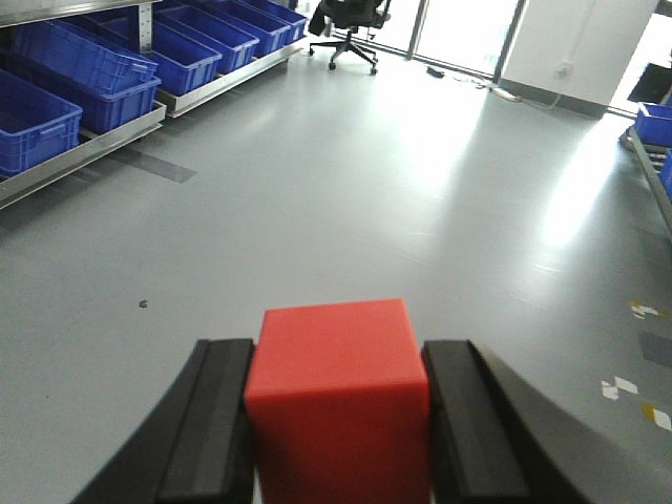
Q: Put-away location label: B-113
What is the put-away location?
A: The put-away location is B-113.
Q: How far would I have to move to get from pixel (612,248) to the red cube located at (338,390) in a straight line, in metres? Round it.
A: 2.7
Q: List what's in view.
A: A red block, dark gripper fingers, blue crates, metal shelving, an office chair, a cable and a grey floor.
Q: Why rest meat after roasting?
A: Resting lets the juices settle, so less is lost when the meat is cut.
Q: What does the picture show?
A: A gripper with dark fingers holds a red block above a smooth grey floor, with blue crates on shelving in the background.
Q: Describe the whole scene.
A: A red block is held between two dark gripper fingers in the foreground, over a shiny grey floor. Blue plastic crates sit on metal shelving on the left, and a black office chair stands at the back. Bright light reflects off the floor towards the right.
